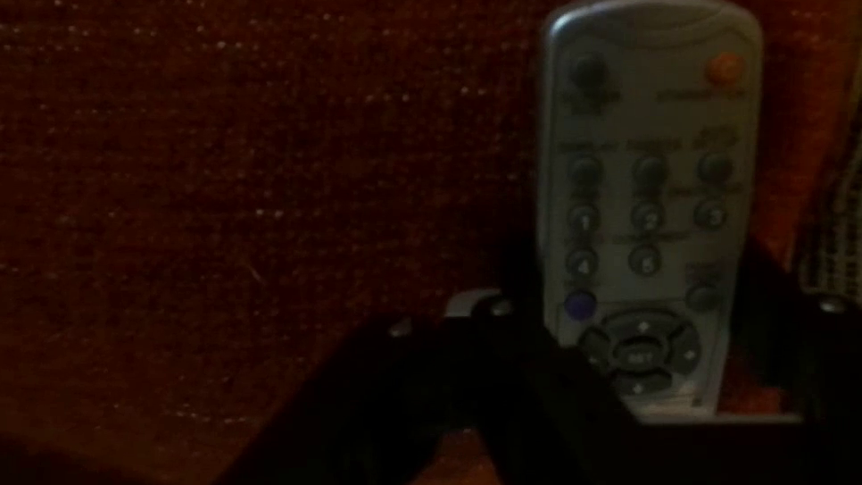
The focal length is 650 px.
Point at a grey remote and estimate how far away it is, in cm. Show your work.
Position in the image: (651, 57)
Edge pixels: (538, 202), (749, 209)
Apparent size = √((749 - 538)² + (209 - 202)²) = 211 px
True size ≈ 4.7 cm
Distance from the camera = focal length × true size / apparent size = 650 × 4.7 / 211 = 14.5 cm
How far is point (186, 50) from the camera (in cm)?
15.7
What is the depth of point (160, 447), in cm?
19.6
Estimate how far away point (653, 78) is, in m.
0.13
